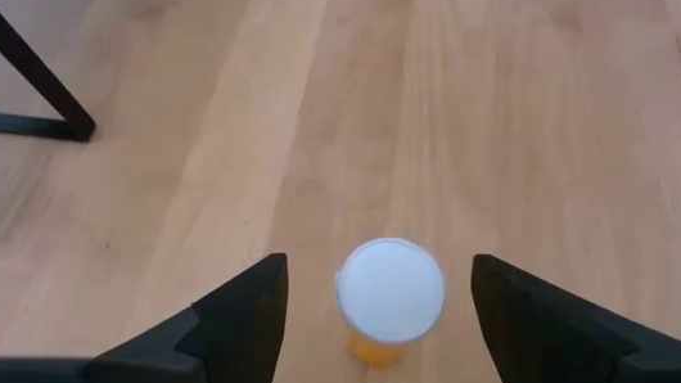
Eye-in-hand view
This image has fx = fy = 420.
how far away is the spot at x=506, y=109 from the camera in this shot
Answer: 200 mm
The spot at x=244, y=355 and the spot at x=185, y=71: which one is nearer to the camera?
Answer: the spot at x=244, y=355
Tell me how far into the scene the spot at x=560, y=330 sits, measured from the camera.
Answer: 68 mm
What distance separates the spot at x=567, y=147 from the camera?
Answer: 189 mm
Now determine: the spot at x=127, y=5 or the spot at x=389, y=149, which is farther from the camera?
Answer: the spot at x=127, y=5
